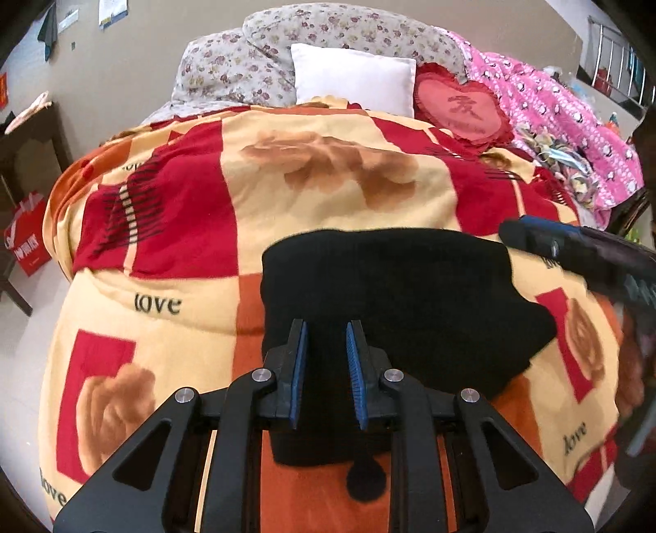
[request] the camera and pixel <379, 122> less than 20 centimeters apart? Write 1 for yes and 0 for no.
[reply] 0
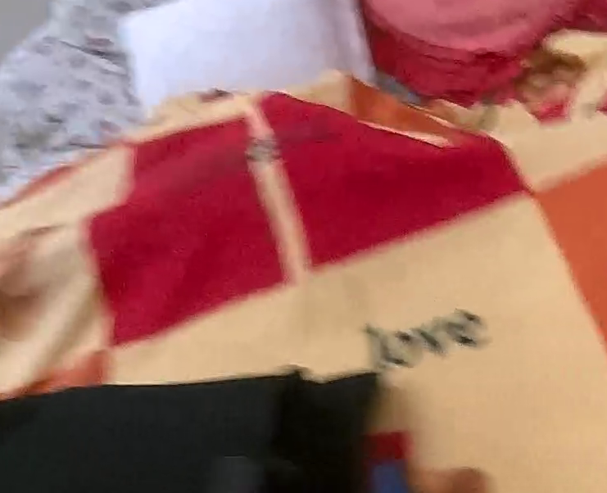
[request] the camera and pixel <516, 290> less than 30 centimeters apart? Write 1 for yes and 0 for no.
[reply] 1
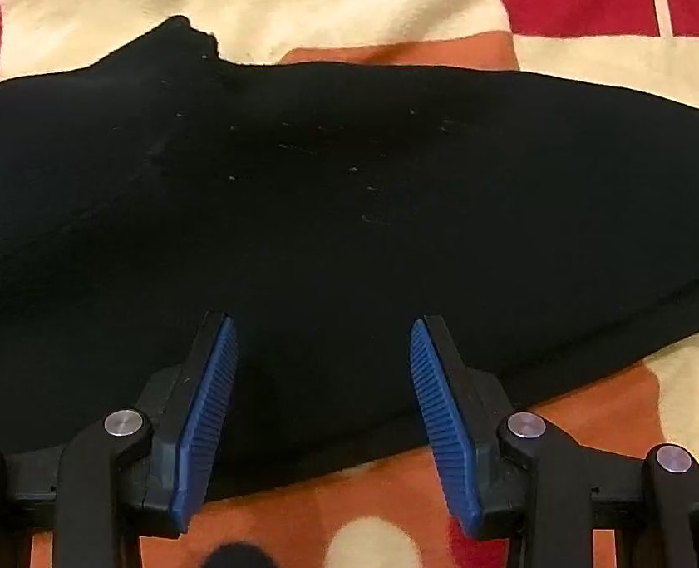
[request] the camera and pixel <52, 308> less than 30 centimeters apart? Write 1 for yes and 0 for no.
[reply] 1
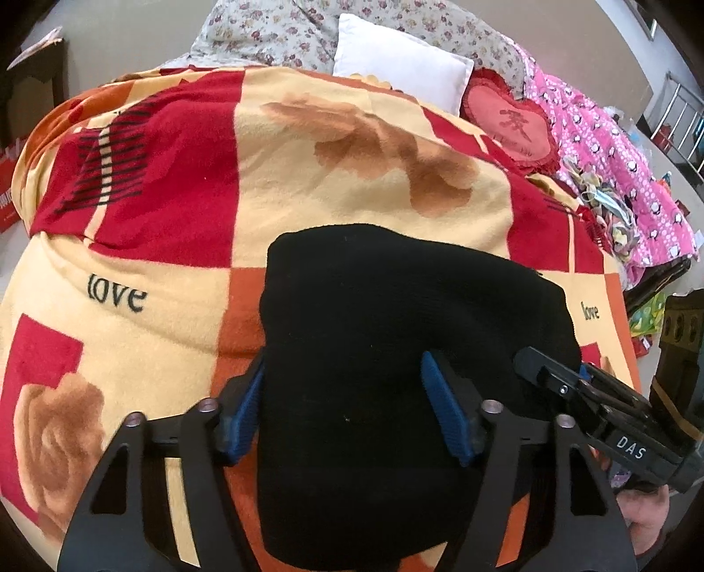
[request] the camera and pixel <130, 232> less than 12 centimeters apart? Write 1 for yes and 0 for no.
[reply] 0
